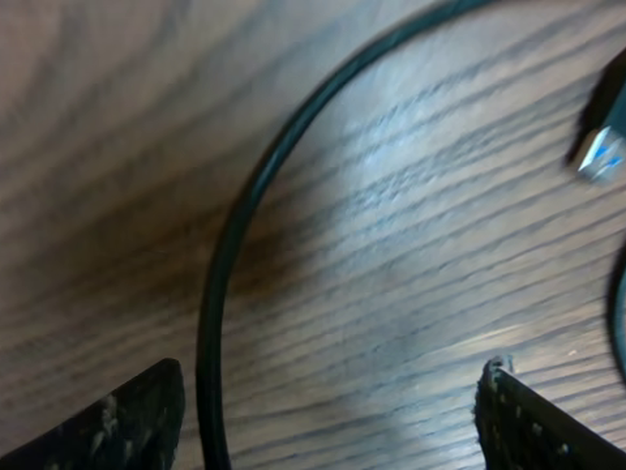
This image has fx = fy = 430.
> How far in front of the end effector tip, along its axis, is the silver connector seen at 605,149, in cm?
Approximately 4.6 cm
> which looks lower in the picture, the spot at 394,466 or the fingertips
The spot at 394,466
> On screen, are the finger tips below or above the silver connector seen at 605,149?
Below
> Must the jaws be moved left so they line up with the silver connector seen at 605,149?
Nope
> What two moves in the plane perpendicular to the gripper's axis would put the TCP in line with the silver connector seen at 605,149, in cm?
Right 7.6 cm and up 4.2 cm
